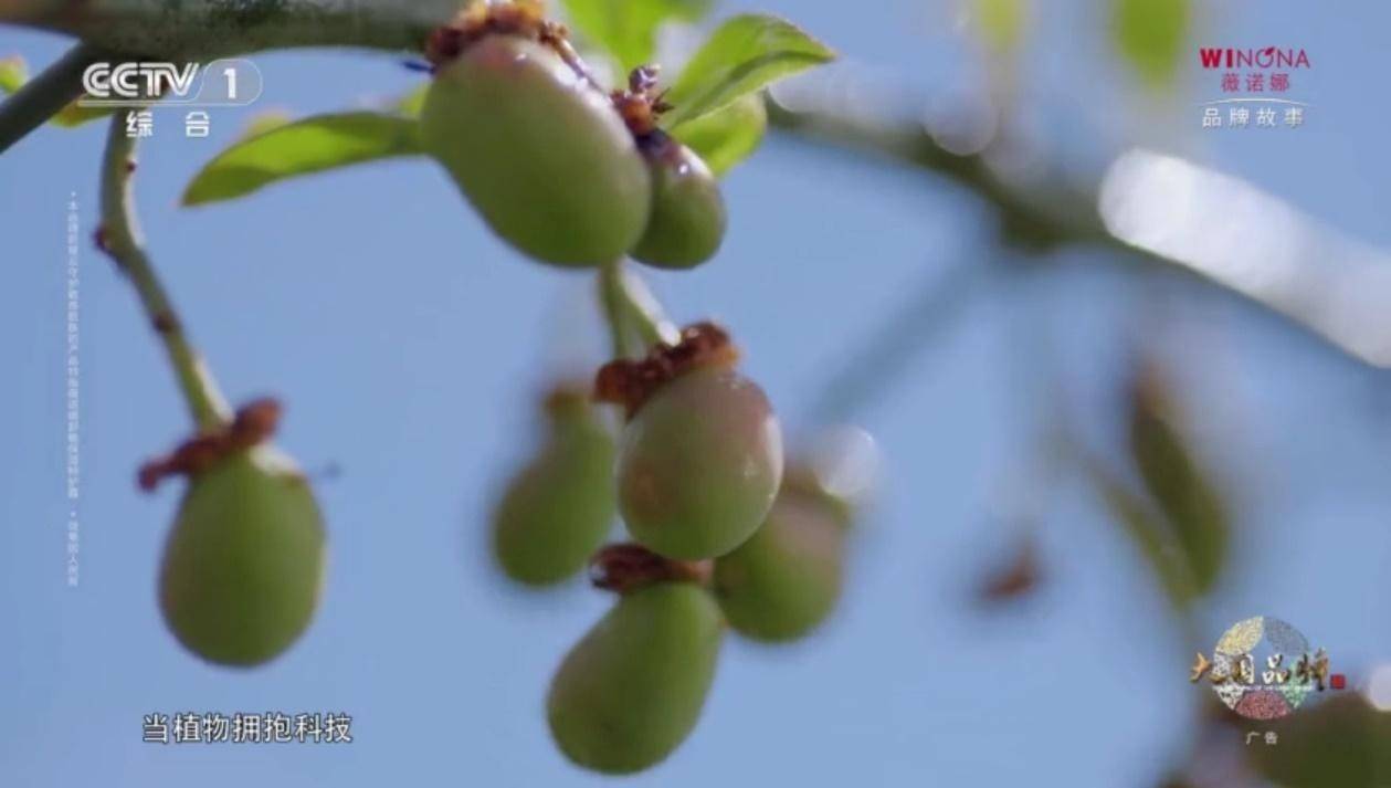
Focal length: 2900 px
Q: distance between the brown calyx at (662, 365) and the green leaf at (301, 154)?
2.1 cm

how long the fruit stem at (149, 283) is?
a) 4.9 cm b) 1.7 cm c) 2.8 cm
b)

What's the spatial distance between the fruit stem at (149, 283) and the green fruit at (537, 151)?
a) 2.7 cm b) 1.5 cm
a)

